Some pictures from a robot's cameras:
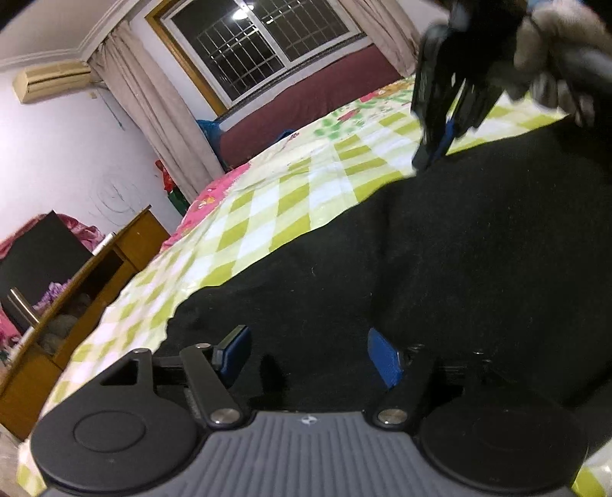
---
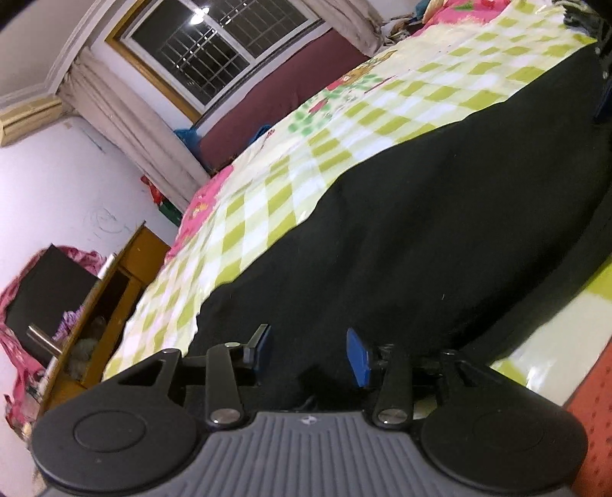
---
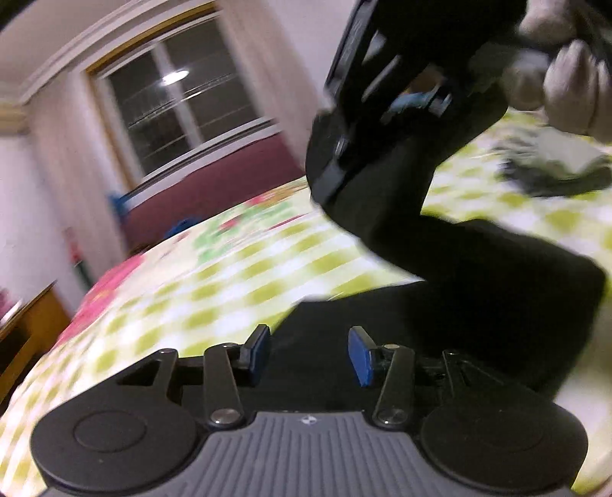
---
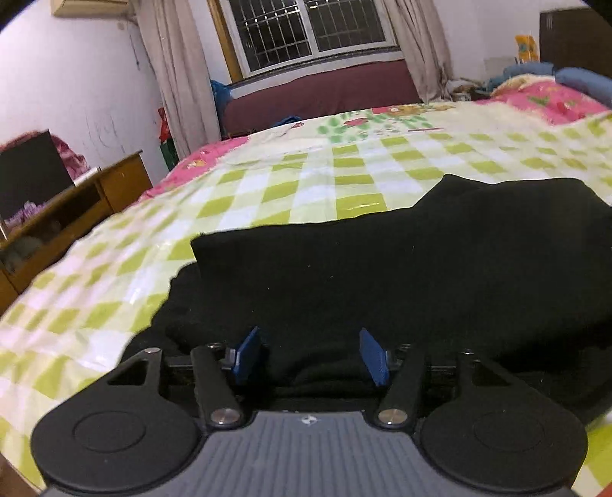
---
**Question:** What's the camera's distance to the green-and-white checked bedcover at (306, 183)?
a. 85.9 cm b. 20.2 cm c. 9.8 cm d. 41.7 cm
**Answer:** d.

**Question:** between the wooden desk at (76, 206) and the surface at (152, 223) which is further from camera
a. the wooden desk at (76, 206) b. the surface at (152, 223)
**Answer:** a.

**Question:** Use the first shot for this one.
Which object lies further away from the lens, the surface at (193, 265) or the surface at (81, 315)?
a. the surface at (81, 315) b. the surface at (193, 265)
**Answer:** a.

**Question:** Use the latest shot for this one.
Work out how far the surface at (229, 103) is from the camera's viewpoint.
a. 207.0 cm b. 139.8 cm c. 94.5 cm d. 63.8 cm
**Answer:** a.

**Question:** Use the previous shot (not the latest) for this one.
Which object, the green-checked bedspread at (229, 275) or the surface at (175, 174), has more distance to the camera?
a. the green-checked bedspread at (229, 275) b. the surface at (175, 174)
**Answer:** b.

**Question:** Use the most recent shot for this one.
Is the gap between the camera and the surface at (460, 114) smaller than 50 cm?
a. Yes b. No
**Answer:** b.

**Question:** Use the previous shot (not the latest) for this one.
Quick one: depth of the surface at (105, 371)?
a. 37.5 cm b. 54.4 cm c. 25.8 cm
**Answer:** a.

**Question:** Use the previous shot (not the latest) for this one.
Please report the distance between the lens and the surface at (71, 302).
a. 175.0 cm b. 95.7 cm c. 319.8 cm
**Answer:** a.

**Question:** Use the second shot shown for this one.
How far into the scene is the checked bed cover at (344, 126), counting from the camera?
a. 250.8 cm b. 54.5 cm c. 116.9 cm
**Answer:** b.

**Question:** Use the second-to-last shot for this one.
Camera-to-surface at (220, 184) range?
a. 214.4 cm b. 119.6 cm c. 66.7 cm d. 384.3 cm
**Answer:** a.

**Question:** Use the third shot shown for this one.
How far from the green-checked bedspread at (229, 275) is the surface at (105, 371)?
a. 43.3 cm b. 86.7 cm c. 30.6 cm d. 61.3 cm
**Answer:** c.

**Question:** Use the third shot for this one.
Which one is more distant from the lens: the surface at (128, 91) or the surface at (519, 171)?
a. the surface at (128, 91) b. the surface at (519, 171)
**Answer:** a.

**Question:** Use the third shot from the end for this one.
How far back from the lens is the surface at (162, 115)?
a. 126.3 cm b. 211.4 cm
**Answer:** b.

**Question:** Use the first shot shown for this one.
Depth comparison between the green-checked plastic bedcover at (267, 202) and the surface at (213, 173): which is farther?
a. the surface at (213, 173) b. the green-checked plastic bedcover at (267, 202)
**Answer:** a.

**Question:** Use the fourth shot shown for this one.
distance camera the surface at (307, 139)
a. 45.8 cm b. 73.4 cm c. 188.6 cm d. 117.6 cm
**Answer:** b.

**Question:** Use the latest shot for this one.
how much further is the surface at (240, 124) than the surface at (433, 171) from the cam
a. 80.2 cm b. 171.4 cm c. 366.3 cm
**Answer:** b.

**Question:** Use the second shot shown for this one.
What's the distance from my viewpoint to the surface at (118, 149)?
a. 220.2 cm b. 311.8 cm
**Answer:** a.

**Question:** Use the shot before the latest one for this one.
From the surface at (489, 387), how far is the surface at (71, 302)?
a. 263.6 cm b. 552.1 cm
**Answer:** a.

